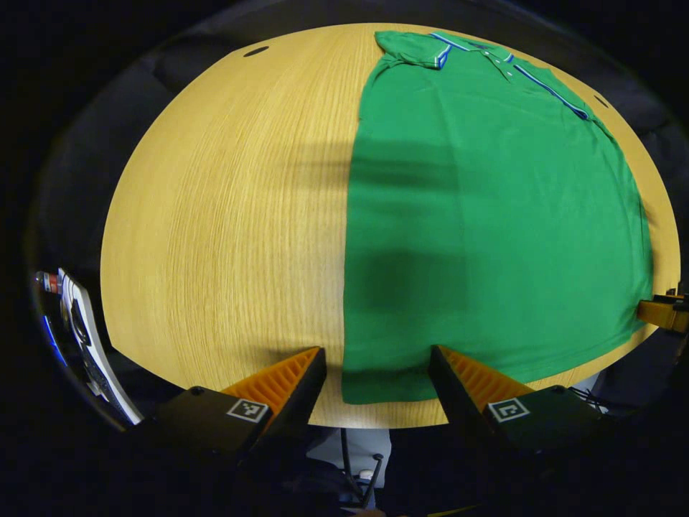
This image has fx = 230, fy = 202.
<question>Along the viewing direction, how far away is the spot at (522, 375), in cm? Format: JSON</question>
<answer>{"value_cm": 11.2}</answer>
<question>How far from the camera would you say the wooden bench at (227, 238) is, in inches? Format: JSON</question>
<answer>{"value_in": 6.2}</answer>
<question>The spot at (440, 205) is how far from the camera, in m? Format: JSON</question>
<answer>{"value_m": 0.138}</answer>
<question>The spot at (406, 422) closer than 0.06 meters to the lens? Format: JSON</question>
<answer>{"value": false}</answer>
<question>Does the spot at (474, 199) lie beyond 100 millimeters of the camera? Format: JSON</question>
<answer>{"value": true}</answer>
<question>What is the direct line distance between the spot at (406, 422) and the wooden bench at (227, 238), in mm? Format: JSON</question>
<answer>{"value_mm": 207}</answer>
